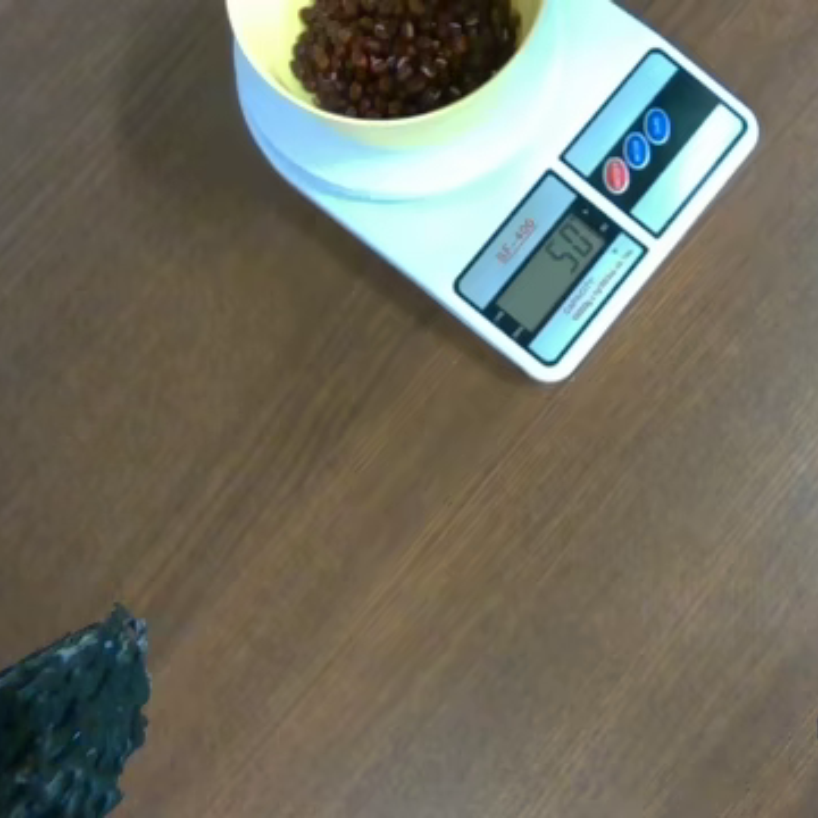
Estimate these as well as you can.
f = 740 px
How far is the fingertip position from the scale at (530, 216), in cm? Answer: 25.1
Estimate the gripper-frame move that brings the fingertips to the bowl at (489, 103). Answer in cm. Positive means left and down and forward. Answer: [+0.3, -5.4, +23.2]
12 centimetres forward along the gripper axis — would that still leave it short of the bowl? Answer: Yes.
